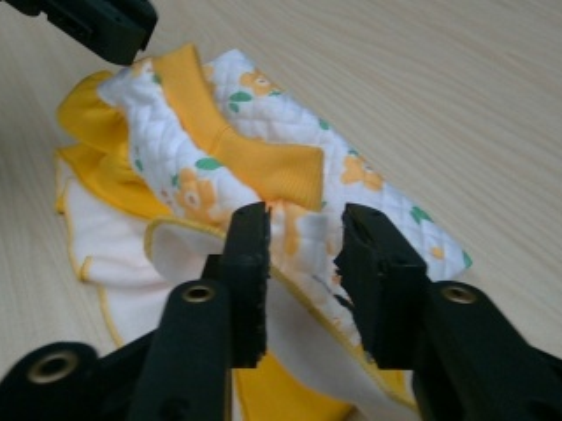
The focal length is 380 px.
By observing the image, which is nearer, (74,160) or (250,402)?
(250,402)

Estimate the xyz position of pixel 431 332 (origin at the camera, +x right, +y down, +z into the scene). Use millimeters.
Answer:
(26, 21, 66)

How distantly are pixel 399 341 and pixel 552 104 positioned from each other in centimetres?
27.8

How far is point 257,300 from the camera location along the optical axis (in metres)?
0.073

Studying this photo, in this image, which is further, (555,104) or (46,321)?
(555,104)

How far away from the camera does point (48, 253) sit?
22.3 centimetres

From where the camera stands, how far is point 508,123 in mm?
264

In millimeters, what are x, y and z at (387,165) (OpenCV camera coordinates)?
(69, -29, 248)

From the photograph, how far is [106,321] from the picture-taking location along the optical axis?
199mm

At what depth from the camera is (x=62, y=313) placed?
7.97 inches

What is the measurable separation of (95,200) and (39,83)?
14.7 centimetres

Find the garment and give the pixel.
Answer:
[252,158]

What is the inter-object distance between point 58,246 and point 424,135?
0.801ft

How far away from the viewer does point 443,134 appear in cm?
26.1

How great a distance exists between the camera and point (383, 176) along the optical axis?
24.4 centimetres

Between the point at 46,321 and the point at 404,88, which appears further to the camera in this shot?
the point at 404,88

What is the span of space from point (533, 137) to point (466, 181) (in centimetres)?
6.3

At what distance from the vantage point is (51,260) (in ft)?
0.721
